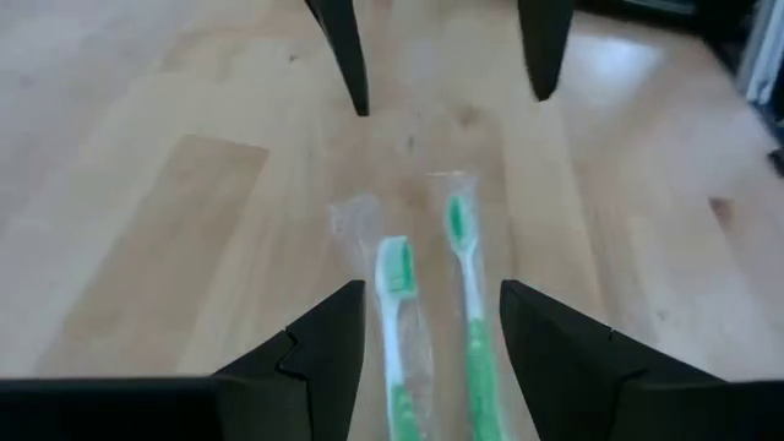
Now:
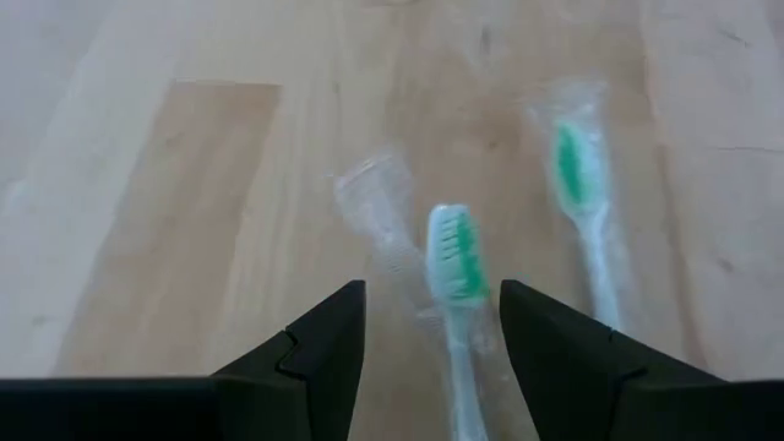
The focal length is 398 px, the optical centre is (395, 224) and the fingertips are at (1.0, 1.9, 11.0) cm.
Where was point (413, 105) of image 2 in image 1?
[361, 174]
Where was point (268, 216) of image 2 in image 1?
[252, 234]
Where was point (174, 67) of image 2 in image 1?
[188, 126]
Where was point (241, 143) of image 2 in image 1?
[236, 183]
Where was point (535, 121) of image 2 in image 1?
[437, 193]
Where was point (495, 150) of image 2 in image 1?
[410, 206]
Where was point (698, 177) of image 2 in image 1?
[530, 236]
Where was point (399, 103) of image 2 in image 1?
[352, 171]
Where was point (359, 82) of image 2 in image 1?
[325, 155]
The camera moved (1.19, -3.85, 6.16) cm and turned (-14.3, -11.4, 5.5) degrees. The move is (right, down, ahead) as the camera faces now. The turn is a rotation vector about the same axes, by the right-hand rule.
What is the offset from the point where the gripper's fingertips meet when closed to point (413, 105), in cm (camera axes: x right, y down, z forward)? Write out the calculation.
In image 1: (361, 174)
Lens distortion: small
Corrected for the turn = (361, 174) rotated by (14.3, 11.4, -5.5) degrees = (431, 67)
Shift in y = 67 − 105 = -38 px
Pixels from centre = 67 − 224 = -157 px
Depth = (focal length × move down − pixels from centre × move ahead) ÷ shift = (398 × (-3.85) − (-157) × 6.16) ÷ (-38) = (-1532.3 − (-967.12)) ÷ (-38) = -565.18 ÷ (-38) = 14.9 cm
Right of the camera = (x − centre x) × depth ÷ focal length = (413 − 395) × 14.9 ÷ 398 = 0.7 cm
Down from the camera = (y − centre y) × depth ÷ focal length = (105 − 224) × 14.9 ÷ 398 = -4.5 cm
Offset = (right, down, depth) − fingertips = (0.7, -4.5, 14.9) − (1.0, 1.9, 11.0) = (-0.3, -6.4, 3.9) cm
Between the fingers? no
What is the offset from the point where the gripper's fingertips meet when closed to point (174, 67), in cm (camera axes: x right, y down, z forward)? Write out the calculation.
In image 1: (188, 126)
Lens distortion: small
Corrected for the turn = (188, 126) rotated by (14.3, 11.4, -5.5) degrees = (254, 42)
Shift in x = 254 − 174 = 80 px
Pixels from centre = 254 − 395 = -141 px
Depth = (focal length × move right − pixels from centre × move ahead) ÷ shift = (398 × 1.19 − (-141) × 6.16) ÷ 80 = (473.62 − (-868.56)) ÷ 80 = 1342.18 ÷ 80 = 16.8 cm
Right of the camera = (x − centre x) × depth ÷ focal length = (174 − 395) × 16.8 ÷ 398 = -9.3 cm
Down from the camera = (y − centre y) × depth ÷ focal length = (67 − 224) × 16.8 ÷ 398 = -6.6 cm
Offset = (right, down, depth) − fingertips = (-9.3, -6.6, 16.8) − (1.0, 1.9, 11.0) = (-10.3, -8.5, 5.8) cm
Between the fingers? no
